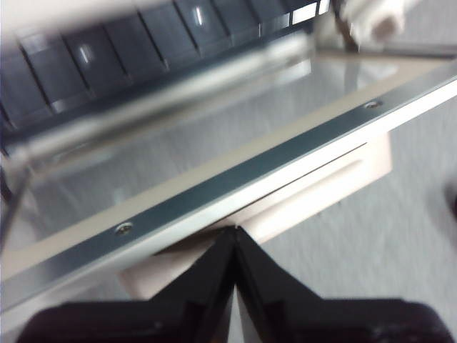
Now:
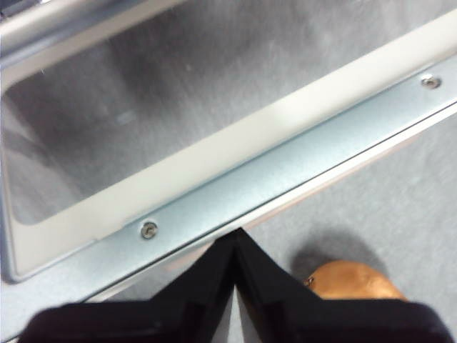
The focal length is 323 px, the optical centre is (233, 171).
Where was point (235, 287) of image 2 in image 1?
on the gripper
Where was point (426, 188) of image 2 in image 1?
[388, 267]
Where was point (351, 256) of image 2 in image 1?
hidden
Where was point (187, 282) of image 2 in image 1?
on the gripper
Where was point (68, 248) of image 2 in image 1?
hidden
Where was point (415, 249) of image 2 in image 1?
hidden
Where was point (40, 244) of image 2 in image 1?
hidden
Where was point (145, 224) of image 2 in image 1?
moved
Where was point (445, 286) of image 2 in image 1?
out of view
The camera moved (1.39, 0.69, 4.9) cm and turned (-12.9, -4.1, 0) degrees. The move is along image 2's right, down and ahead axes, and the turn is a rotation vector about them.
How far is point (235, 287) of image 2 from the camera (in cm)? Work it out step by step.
In image 1: it moves with the camera, so can't triangulate
Depth by eye ≈ 11.7 cm
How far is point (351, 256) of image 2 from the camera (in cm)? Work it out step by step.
In image 1: hidden, so can't triangulate
Depth by eye ≈ 27.9 cm
